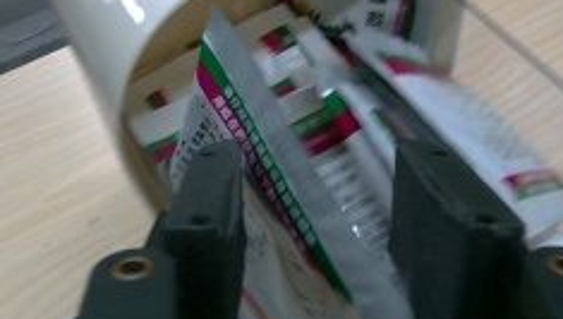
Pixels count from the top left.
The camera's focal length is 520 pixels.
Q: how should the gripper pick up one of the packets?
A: pinch it gently by its flat sides
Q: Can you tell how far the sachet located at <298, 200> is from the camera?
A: 10.1 centimetres
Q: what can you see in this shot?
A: a white container holding several printed sachets on a light wooden surface, with dark gripper fingers in front.
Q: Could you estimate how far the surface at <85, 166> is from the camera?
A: 37.9 centimetres
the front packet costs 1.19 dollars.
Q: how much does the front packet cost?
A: it costs 1.19 dollars.
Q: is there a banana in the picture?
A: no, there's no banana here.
